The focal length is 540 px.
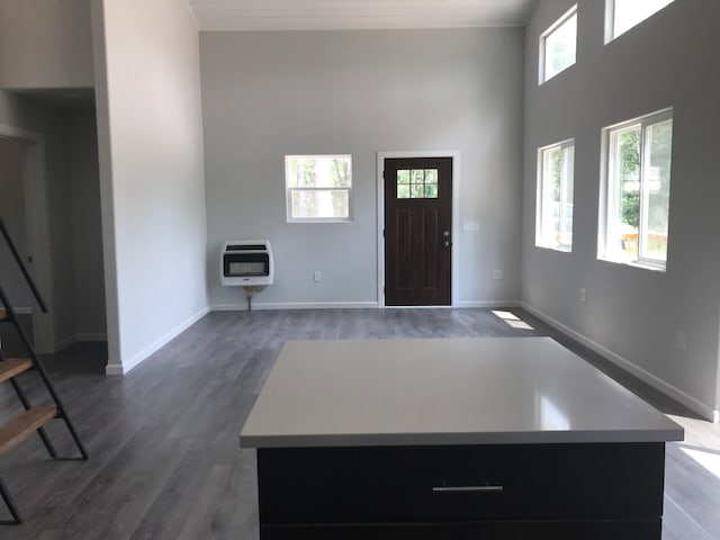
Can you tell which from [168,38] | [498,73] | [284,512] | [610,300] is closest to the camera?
[284,512]

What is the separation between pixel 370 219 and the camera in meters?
7.39

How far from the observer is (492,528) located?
1100mm

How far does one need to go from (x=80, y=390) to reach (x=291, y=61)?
4956 millimetres

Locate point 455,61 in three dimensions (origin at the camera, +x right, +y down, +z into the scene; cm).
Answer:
(126, -277, 718)

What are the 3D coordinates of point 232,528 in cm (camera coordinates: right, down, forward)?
(-55, 111, 234)

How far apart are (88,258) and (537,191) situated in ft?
17.3

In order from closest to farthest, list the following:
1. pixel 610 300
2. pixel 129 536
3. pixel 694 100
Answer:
pixel 129 536, pixel 694 100, pixel 610 300

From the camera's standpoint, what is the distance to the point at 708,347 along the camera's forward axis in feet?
11.2

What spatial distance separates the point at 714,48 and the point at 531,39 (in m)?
3.87

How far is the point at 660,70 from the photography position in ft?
12.8

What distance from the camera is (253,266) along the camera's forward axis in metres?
7.24

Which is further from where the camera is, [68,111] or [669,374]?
[68,111]

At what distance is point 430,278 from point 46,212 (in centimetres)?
464

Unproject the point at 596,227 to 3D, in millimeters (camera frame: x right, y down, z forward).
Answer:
(2186, -389, 5000)

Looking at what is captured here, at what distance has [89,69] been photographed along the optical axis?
4.55m

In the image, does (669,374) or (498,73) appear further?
(498,73)

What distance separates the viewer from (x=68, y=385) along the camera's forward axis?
4305 mm

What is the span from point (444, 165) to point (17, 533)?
6.18 metres

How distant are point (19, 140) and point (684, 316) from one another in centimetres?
563

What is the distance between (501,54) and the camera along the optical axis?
715 centimetres

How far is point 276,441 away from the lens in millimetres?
1075

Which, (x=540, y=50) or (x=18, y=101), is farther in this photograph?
(x=540, y=50)
